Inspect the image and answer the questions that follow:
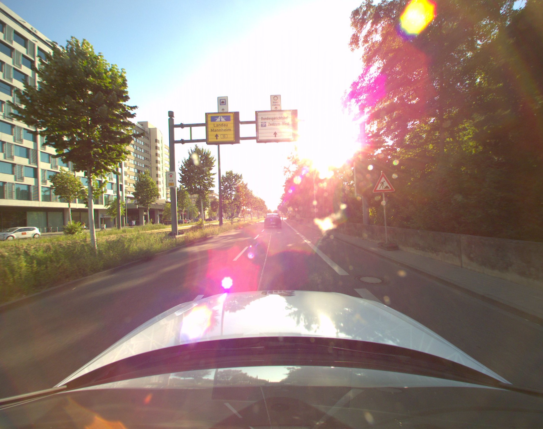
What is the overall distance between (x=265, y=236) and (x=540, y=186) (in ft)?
40.2

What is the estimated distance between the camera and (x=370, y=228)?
9843 millimetres

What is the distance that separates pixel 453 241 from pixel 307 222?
83.4 ft

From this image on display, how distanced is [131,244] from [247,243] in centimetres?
519

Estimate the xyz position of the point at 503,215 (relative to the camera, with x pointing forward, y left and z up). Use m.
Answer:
(5.39, -6.04, -0.05)

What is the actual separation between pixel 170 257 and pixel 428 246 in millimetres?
8686

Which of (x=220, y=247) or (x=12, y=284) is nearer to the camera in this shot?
(x=12, y=284)

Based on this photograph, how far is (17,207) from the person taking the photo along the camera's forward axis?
3121cm

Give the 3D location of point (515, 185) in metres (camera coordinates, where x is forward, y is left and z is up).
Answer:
(5.44, -6.43, 0.74)

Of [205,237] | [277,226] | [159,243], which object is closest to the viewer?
[159,243]

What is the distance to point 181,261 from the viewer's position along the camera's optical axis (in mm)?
6838

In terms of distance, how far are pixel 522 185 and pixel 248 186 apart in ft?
110

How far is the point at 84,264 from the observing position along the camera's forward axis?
5.32m

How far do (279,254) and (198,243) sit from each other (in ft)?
18.2

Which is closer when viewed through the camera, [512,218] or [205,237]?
[512,218]

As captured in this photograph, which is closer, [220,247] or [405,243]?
[405,243]

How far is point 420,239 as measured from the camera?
6.39 meters

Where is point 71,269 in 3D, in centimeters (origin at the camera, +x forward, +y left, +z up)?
(480, 481, -132)

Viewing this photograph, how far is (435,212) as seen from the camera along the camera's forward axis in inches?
263

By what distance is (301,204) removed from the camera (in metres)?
41.5

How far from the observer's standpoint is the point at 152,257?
710 cm

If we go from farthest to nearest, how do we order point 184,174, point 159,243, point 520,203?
point 184,174
point 159,243
point 520,203

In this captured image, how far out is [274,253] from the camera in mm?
8079
